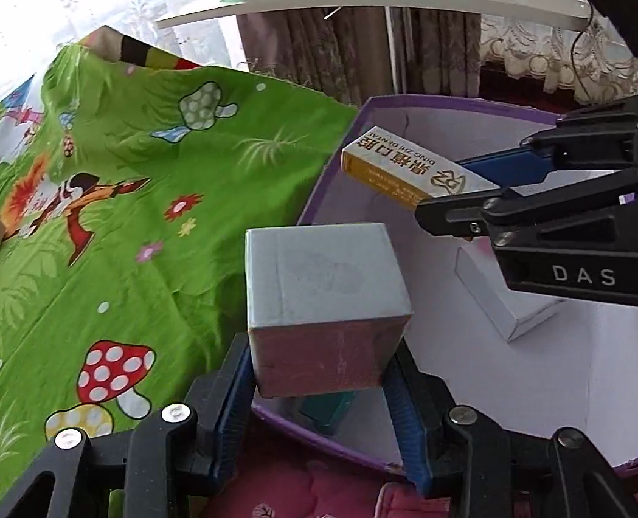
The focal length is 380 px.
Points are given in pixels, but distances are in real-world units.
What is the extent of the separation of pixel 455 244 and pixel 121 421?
321 millimetres

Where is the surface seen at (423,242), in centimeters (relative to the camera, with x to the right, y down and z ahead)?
(10.3, -1.5, 36.1)

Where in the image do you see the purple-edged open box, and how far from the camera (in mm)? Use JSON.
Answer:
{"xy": [616, 360], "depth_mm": 193}

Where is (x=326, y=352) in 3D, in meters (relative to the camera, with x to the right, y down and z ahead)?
(0.002, 0.024, 0.093)

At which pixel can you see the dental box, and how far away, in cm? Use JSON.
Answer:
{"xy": [409, 170], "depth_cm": 17.4}

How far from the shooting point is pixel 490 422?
7.4 cm

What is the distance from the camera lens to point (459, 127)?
13.17 inches

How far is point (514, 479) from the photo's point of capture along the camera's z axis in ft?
0.21

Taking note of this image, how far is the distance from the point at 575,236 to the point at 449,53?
57.00 inches

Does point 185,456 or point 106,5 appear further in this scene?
point 106,5

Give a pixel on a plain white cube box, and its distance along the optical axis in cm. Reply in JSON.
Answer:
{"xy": [323, 304], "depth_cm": 8.8}

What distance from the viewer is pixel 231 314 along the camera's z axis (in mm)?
221

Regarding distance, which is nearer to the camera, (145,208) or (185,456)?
(185,456)

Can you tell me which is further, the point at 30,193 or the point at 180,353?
the point at 30,193

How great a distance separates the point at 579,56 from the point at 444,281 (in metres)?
1.46

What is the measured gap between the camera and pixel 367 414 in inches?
10.37

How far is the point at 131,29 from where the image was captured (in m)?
0.60

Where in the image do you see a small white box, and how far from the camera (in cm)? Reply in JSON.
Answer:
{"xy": [505, 304], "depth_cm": 26.7}

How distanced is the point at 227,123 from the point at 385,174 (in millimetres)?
247

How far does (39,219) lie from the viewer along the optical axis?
1.148ft

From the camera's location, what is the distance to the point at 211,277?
233mm
